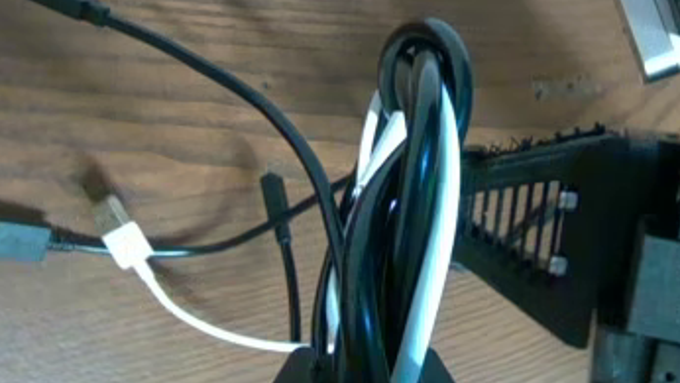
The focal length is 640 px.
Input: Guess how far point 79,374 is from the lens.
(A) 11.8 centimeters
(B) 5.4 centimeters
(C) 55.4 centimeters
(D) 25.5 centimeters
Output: (D)
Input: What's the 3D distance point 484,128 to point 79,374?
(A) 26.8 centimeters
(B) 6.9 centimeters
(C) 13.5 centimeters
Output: (A)
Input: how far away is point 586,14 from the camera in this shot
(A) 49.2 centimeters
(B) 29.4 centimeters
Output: (A)
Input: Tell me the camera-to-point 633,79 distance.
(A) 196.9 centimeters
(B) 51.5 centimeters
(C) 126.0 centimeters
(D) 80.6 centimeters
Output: (B)
